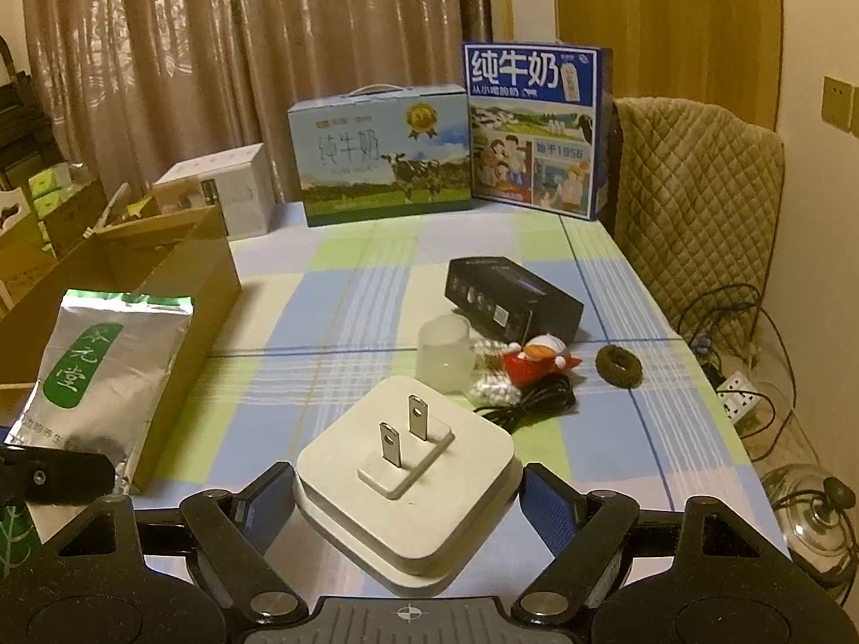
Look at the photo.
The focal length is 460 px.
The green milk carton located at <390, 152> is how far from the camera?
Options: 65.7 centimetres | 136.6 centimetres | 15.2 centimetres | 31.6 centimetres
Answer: 65.7 centimetres
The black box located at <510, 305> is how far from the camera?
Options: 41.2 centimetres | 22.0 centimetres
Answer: 41.2 centimetres
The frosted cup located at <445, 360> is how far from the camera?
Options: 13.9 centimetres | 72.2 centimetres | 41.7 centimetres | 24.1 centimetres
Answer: 41.7 centimetres
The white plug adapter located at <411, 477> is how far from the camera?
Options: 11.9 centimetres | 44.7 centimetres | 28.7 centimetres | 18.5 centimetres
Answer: 11.9 centimetres
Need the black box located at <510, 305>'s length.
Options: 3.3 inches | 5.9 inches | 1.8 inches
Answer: 5.9 inches
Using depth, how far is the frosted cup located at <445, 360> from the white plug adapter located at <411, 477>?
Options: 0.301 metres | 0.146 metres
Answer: 0.301 metres
